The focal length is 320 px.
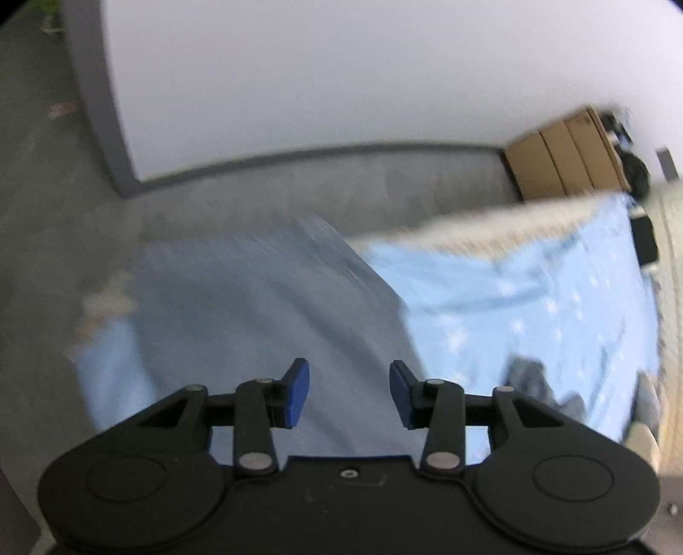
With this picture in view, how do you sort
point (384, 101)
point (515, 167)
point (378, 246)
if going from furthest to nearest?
point (515, 167)
point (384, 101)
point (378, 246)

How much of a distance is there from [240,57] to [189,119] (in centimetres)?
18.3

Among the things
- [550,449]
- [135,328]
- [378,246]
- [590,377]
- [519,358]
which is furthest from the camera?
[590,377]

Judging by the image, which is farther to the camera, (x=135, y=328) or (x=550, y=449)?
(x=135, y=328)

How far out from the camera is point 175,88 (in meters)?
0.41

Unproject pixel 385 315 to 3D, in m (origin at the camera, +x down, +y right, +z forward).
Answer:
(0.021, 0.033, 0.294)

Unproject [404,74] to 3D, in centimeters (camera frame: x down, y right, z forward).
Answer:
(-51.2, 12.8, 61.1)

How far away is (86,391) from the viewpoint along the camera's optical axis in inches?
7.54

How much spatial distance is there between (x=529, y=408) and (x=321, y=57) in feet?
2.09

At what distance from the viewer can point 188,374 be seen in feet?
0.73

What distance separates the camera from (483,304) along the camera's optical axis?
15.24 inches

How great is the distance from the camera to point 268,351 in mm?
252

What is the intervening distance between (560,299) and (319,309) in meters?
0.49

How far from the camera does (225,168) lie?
0.78 meters

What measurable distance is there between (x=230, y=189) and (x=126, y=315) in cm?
67.6

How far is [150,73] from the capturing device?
341 millimetres

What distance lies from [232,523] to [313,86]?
0.72 metres

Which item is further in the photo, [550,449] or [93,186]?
[93,186]

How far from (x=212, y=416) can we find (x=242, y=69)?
0.58m

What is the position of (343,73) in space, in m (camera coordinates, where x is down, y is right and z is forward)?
(-0.463, -0.013, 0.556)

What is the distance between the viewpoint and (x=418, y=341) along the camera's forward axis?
0.34 meters

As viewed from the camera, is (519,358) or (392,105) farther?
(392,105)

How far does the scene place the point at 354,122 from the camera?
31.29 inches
